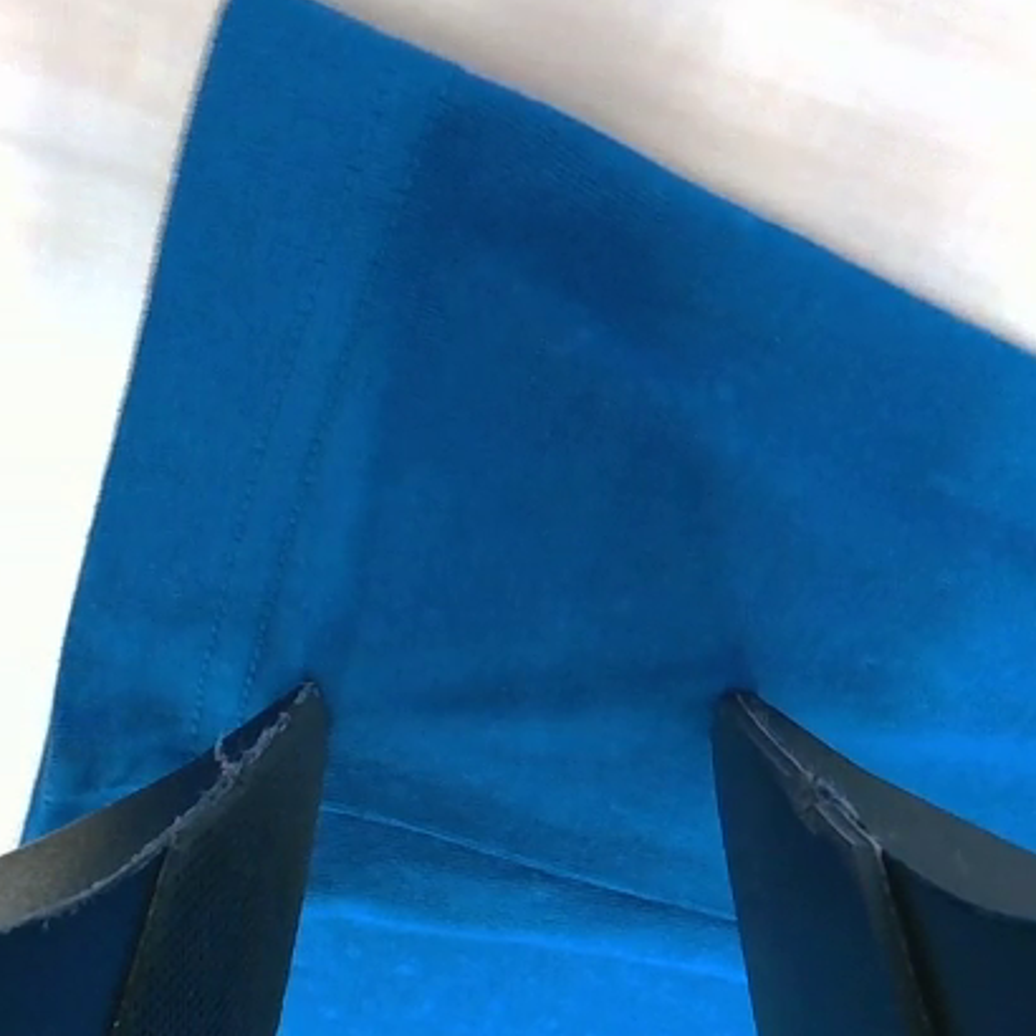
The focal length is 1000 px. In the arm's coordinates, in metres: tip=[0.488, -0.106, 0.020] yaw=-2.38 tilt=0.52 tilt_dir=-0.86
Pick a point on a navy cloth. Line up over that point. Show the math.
Navy cloth: at (521, 445)
Spot straight below the gripper: (524, 694)
Gap right in the picture ≈ 0.000 m
Gap up in the picture ≈ 0.040 m
Picture right, in the arm's axes = (cos(yaw), sin(yaw)) = (cos(-2.38), sin(-2.38)) = (-0.724, -0.690)
Picture up, in the arm's axes = (-sin(yaw), cos(yaw)) = (0.690, -0.724)
Move = gap right × picture right + gap up × picture up = 0.000 × (-0.724, -0.690) + 0.040 × (0.690, -0.724) = (0.028, -0.029) m
Goal = tip + move = (0.488, -0.106) + (0.028, -0.029) = (0.516, -0.135) m
Distance to move = √(0.028² + (-0.029)²) = 0.040 m
Lined up before the move (within 0.02 m)? 0.040 ≥ 0.02, so no
